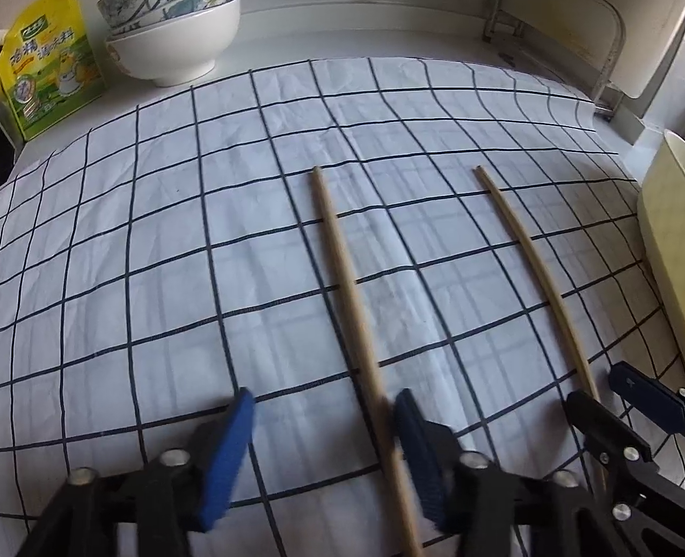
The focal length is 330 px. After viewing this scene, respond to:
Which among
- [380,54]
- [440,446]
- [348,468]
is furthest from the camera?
[380,54]

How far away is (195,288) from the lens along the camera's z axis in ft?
0.465

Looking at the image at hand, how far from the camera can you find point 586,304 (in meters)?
0.153

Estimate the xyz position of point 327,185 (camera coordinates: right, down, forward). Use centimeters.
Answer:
(-0.8, -5.2, 17.8)

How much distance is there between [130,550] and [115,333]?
10.1 centimetres

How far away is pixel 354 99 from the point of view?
0.738ft

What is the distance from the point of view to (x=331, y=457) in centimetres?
11.0

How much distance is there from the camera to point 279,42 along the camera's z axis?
310 millimetres

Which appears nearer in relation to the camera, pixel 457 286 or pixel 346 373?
pixel 346 373

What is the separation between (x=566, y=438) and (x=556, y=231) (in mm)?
125

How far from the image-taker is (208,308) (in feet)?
0.450

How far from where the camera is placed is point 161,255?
15.0 cm

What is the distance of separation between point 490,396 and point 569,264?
10.4 centimetres

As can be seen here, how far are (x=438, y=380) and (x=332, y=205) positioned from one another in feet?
0.331

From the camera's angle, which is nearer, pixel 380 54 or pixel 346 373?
pixel 346 373

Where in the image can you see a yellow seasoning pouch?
(50, 60)

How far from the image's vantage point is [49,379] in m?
0.112

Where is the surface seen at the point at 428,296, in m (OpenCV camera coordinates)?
(0.040, 0.008, 0.148)
